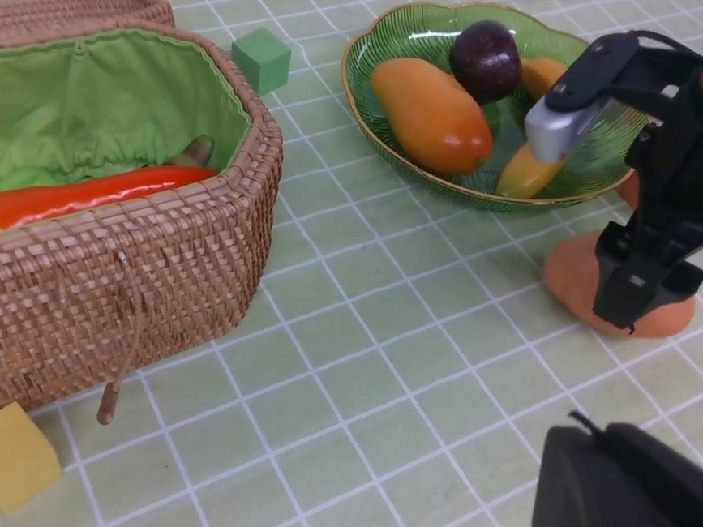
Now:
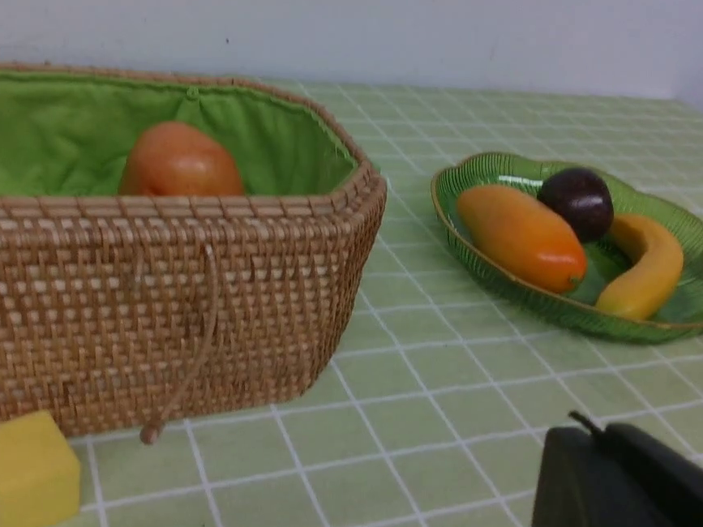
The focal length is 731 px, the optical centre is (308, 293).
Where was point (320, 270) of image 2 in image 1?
[228, 241]
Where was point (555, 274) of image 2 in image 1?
[462, 158]
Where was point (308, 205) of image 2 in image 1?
[205, 191]
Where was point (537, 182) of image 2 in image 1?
[451, 35]
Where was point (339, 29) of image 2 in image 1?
out of view
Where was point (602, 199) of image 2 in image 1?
[510, 55]
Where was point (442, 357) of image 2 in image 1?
[362, 255]
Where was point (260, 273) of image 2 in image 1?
[174, 258]
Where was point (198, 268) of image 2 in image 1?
[116, 269]
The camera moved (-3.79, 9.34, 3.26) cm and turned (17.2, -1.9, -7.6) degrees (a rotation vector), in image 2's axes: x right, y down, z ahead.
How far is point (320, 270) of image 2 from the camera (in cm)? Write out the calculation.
In image 1: (228, 241)
Lens distortion: small
Corrected for the turn = (228, 241) rotated by (-17.2, 1.9, 7.6) degrees = (244, 454)
Shift in y = 454 - 270 = 184 px
Pixels from centre = 454 - 293 = 161 px
Depth = (focal length * move down - pixels from centre * move ahead) / shift = (731 * 9.34 - 161 * 3.26) / 184 = (6827.54 - 524.86) / 184 = 6302.68 / 184 = 34.3 cm
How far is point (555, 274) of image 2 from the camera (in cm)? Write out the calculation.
In image 1: (462, 158)
Lens distortion: small
Corrected for the turn = (462, 158) rotated by (-17.2, 1.9, 7.6) degrees = (489, 402)
Shift in y = 402 - 274 = 128 px
Pixels from centre = 402 - 293 = 109 px
Depth = (focal length * move down - pixels from centre * move ahead) / shift = (731 * 9.34 - 109 * 3.26) / 128 = (6827.54 - 355.34) / 128 = 6472.2 / 128 = 50.6 cm
